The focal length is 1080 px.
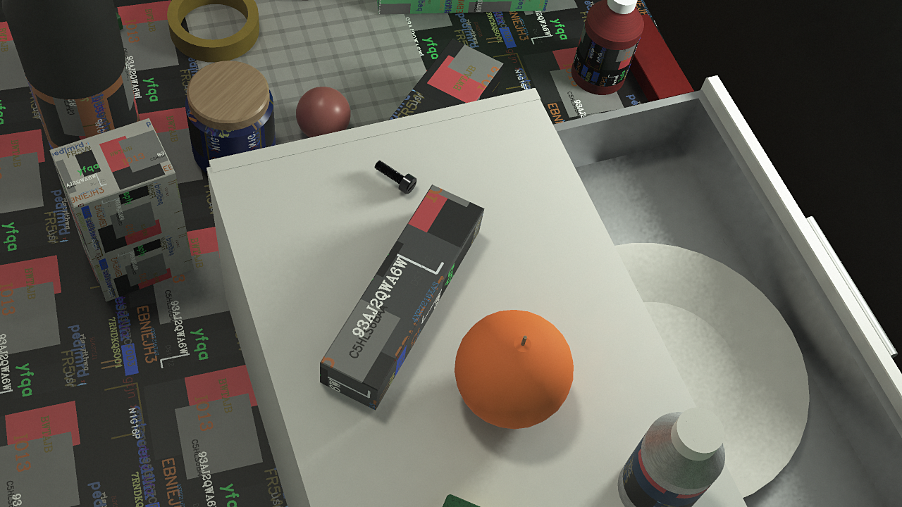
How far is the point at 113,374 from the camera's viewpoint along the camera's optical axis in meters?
0.984

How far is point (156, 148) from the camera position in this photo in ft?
3.031

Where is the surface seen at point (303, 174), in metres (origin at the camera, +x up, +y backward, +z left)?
(0.063, -0.864, 0.118)

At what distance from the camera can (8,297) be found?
3.323 ft

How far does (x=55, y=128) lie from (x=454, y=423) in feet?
1.600

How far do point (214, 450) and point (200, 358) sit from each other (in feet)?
0.300

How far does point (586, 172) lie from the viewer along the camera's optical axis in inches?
39.99

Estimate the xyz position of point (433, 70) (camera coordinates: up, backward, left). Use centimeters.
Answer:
(18.9, -111.2, 1.8)

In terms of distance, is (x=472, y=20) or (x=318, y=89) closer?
(x=318, y=89)

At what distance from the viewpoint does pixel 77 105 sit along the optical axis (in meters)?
0.956

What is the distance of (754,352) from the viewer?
0.922 meters

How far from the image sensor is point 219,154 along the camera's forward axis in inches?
41.82

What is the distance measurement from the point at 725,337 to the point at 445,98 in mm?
371

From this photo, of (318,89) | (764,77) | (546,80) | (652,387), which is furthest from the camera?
(764,77)

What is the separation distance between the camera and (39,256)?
40.89 inches

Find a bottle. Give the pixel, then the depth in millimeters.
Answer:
(674, 460), 673 millimeters

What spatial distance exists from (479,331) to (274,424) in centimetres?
21.2

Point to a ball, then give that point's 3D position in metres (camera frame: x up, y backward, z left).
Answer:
(323, 112), at (0.143, -1.099, 0.130)

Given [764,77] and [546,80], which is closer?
[546,80]
